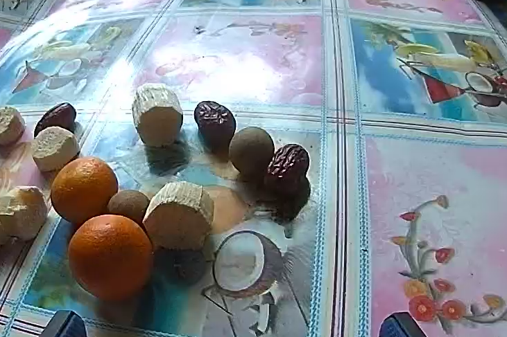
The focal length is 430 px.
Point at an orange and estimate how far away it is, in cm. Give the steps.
Position in the image: (107, 249)
Endpoints: (75, 231), (146, 281)
Apparent size = sqrt((146 - 75)**2 + (281 - 231)**2) = 87 px
Physical size ~ 3.5 cm
Depth = focal length * physical size / apparent size = 430 * 3.5 / 87 = 17.3 cm
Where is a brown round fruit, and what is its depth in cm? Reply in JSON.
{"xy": [130, 202], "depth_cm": 18.7}
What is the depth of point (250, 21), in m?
0.32
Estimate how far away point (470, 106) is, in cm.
23.5
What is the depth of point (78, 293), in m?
0.18
